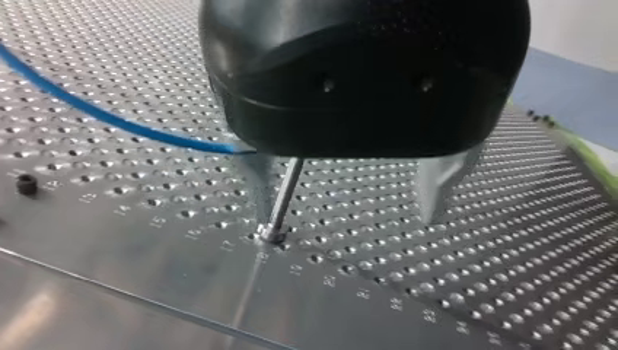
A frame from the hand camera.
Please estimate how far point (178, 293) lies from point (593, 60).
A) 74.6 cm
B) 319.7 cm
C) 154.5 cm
C
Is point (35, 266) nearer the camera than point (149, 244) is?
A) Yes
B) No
A
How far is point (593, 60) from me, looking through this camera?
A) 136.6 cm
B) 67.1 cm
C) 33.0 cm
A
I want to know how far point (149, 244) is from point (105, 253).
2.1 cm
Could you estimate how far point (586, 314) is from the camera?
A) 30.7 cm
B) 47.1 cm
A
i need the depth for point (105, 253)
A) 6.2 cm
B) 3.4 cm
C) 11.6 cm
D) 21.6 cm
D
